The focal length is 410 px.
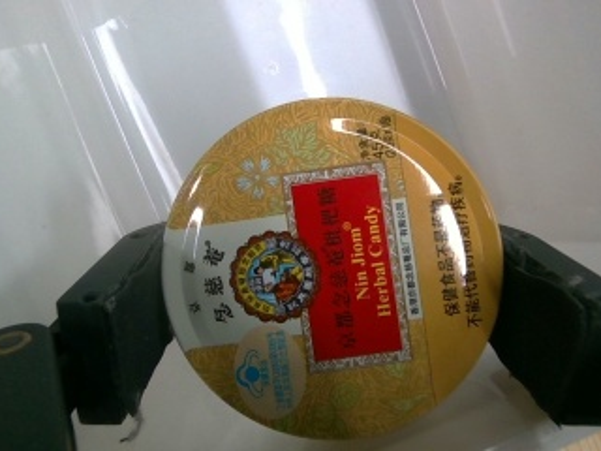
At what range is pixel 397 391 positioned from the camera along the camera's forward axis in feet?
0.272

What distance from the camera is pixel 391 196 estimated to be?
79mm

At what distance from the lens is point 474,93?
0.686ft

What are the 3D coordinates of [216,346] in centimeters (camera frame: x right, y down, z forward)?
(-1.7, 2.5, 8.2)

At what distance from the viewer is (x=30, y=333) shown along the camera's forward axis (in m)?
0.064

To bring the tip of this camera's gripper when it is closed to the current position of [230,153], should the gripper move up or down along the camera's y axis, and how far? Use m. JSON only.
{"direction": "up", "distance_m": 0.023}

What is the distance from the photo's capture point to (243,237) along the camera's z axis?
0.263 feet

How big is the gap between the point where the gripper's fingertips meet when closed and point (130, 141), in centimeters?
13.1

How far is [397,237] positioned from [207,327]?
42mm

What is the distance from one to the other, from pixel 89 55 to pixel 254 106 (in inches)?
3.24

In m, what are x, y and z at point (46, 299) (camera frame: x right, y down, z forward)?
(-0.125, 0.036, 0.195)

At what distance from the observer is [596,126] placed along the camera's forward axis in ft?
0.704

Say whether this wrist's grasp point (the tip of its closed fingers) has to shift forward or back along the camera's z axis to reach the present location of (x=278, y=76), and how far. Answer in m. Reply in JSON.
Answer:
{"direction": "forward", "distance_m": 0.088}

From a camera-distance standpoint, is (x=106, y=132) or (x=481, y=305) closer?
(x=481, y=305)

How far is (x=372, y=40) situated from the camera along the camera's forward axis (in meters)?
0.204

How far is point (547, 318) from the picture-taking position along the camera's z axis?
7.4cm

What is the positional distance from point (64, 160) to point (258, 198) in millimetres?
157

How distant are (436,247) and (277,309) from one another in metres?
0.034

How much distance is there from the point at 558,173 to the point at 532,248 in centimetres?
15.8

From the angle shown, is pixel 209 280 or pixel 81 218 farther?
pixel 81 218

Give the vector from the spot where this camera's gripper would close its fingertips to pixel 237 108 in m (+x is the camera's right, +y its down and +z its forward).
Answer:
(-0.037, -0.066, 0.087)

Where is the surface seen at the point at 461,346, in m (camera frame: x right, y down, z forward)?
(0.032, 0.024, 0.082)

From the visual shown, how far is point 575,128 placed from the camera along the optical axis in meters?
0.214
